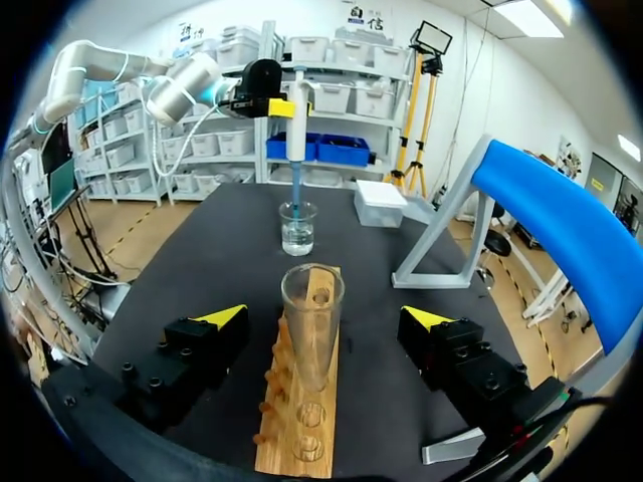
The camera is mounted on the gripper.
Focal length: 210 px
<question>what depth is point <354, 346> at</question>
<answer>approx. 0.247 m</answer>
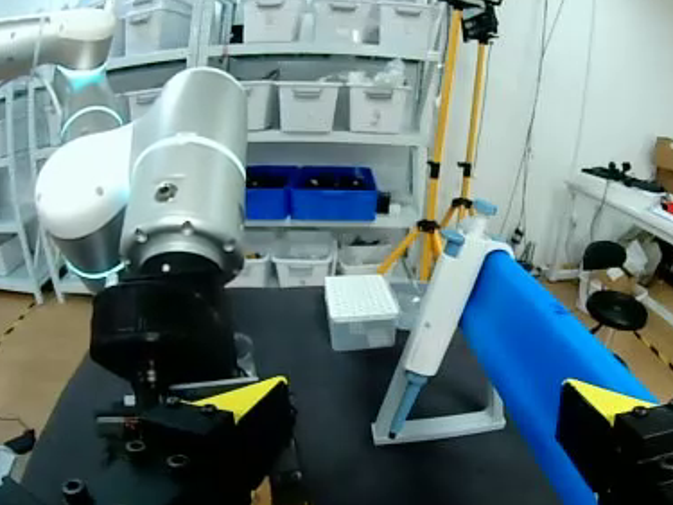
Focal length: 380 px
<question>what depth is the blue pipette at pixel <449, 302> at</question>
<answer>approx. 0.268 m</answer>
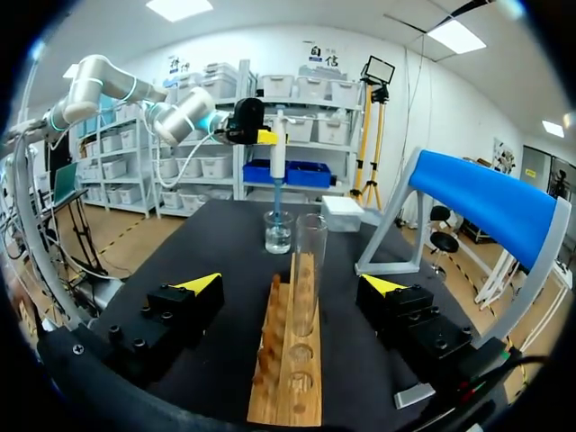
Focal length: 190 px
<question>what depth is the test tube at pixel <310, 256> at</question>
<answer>approx. 0.123 m</answer>
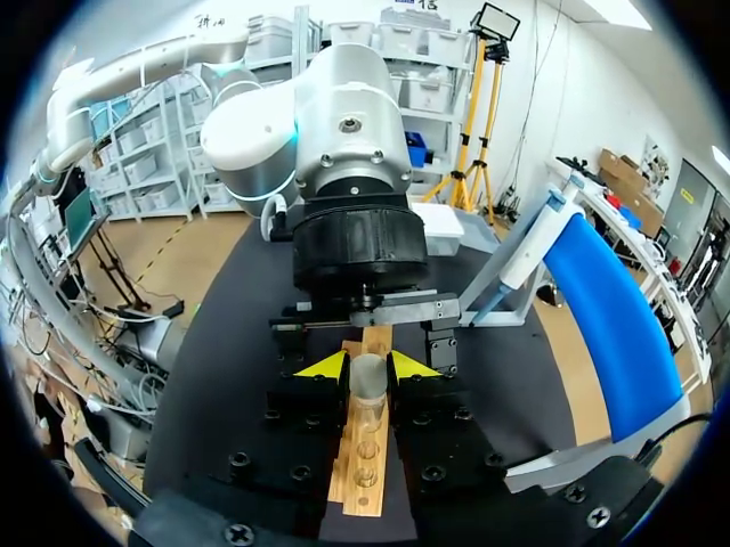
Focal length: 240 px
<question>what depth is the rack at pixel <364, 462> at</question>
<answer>approx. 0.173 m</answer>
